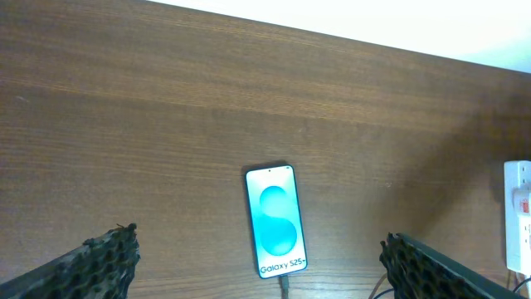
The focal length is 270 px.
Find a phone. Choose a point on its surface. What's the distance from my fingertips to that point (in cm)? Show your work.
Where the fingertips would meet: pixel (263, 245), depth ≈ 9.5 cm
Phone: pixel (270, 182), depth ≈ 39.7 cm
Ahead = object depth - fingertip depth = 39.7 - 9.5 = 30.2 cm
Right of the fingertips ≈ 0.7 cm
Down from the fingertips ≈ 1.4 cm
Distance = √(ahead² + right² + down²) = √(30.2² + 0.7² + 1.4²) = 30.2 cm
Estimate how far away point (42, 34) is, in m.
0.35
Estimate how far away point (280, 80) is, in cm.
43.0
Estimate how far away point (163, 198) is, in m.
0.37
